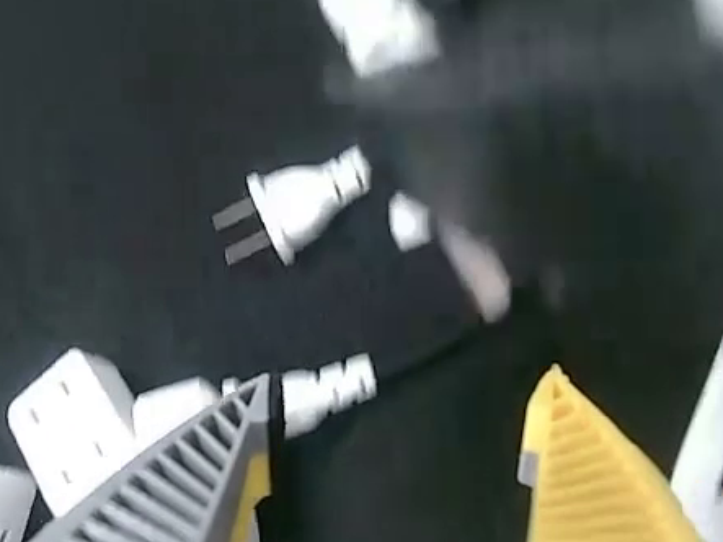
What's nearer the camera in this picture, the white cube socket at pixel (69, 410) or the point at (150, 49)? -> Going with the white cube socket at pixel (69, 410).
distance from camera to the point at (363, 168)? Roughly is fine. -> 228 mm, roughly.
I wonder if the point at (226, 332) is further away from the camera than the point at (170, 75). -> No.
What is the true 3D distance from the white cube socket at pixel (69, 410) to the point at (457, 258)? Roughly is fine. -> Close to 119 mm.
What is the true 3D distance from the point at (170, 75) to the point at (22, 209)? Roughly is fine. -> I get 74 mm.
